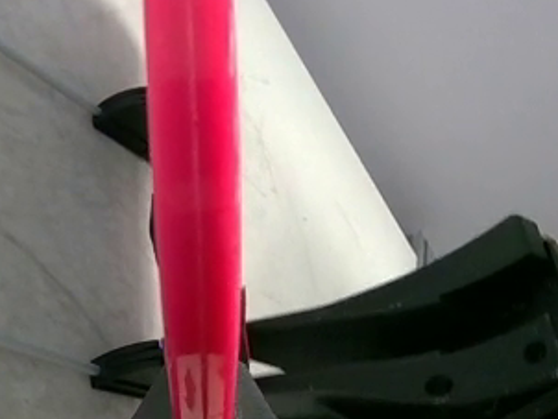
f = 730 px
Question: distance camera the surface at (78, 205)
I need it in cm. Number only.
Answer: 34.4

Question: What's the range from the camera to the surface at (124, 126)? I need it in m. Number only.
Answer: 0.392

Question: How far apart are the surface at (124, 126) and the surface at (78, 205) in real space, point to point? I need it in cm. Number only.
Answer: 6.5

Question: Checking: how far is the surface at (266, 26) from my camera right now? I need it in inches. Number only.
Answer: 28.2

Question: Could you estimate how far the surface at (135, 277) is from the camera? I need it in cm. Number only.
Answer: 36.0

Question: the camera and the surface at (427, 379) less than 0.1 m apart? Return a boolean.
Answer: false

